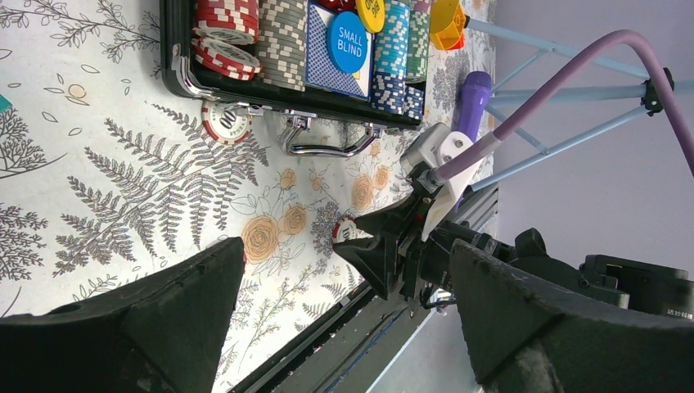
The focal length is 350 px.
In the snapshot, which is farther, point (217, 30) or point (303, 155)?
point (303, 155)

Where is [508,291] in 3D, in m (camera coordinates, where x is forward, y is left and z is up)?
(0.092, -0.042, -0.024)

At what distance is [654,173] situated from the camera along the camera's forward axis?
645mm

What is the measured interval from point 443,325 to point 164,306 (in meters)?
0.66

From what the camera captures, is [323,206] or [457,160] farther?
[323,206]

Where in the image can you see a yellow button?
[371, 10]

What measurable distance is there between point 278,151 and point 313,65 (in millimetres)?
76

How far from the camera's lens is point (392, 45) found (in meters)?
0.35

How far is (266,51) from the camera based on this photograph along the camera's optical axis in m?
0.24

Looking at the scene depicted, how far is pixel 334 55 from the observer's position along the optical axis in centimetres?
29.5

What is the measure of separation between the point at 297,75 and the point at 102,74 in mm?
116

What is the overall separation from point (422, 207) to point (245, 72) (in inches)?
6.36

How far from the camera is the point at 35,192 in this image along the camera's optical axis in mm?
179

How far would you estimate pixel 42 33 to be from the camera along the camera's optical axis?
17.4cm

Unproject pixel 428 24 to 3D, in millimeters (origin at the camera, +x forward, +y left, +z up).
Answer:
(390, -89, 196)

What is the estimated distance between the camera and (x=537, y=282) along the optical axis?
9.5cm

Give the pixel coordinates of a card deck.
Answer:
[323, 78]

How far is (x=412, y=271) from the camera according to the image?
29.1cm

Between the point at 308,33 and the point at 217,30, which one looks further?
the point at 308,33
